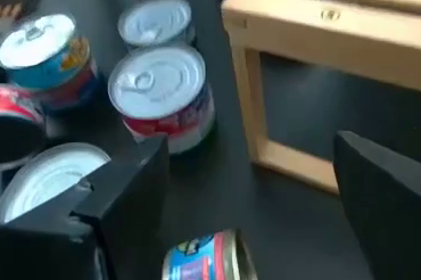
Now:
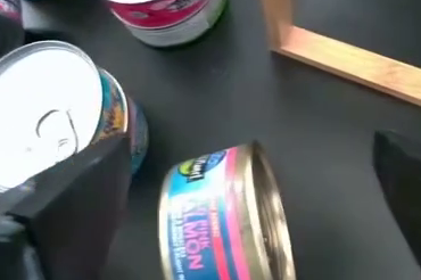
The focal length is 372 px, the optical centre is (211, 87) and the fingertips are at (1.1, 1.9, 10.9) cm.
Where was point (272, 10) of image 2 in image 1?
[251, 130]
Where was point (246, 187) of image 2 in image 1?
[231, 258]
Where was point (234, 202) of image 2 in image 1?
[222, 270]
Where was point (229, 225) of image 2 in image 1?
out of view
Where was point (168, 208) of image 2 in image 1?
[170, 276]
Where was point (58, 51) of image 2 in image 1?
[84, 152]
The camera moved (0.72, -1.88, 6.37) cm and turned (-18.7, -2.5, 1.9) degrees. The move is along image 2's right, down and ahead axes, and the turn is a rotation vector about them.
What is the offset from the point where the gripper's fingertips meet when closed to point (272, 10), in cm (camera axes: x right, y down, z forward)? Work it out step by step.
Match in image 1: (251, 130)
Lens distortion: small
Corrected for the turn = (251, 130) rotated by (18.7, 2.5, -1.9) degrees = (268, 5)
Parallax in y = 5 − 10 = -5 px, too small to triangulate
Depth by eye ≈ 21.6 cm
Right of the camera = (x − centre x) × depth ÷ focal length = (272 − 211) × 21.6 ÷ 372 = 3.5 cm
Down from the camera = (y − centre y) × depth ÷ focal length = (10 − 87) × 21.6 ÷ 372 = -4.5 cm
From the fingertips = (right, down, depth) − fingertips = (3.5, -4.5, 21.6) − (1.1, 1.9, 10.9) = (2.4, -6.4, 10.7) cm
Is that point where the fingertips would close? no
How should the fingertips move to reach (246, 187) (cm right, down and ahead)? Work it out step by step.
Match in image 1: (231, 258)
Lens distortion: small
Corrected for the turn = (231, 258) rotated by (18.7, 2.5, -1.9) degrees = (248, 125)
Parallax in y = 125 − 187 = -62 px
Pixels from centre = 125 − 87 = 38 px
Depth = (focal length × move down − pixels from centre × move ahead) ÷ parallax = (372 × (-1.88) − 38 × 6.37) ÷ (-62) = (-699.36 − 242.06) ÷ (-62) = -941.42 ÷ (-62) = 15.2 cm
Right of the camera = (x − centre x) × depth ÷ focal length = (246 − 211) × 15.2 ÷ 372 = 1.4 cm
Down from the camera = (y − centre y) × depth ÷ focal length = (187 − 87) × 15.2 ÷ 372 = 4.1 cm
From the fingertips = (right, down, depth) − fingertips = (1.4, 4.1, 15.2) − (1.1, 1.9, 10.9) = (0.3, 2.2, 4.3) cm
Is that point where the fingertips would close? no
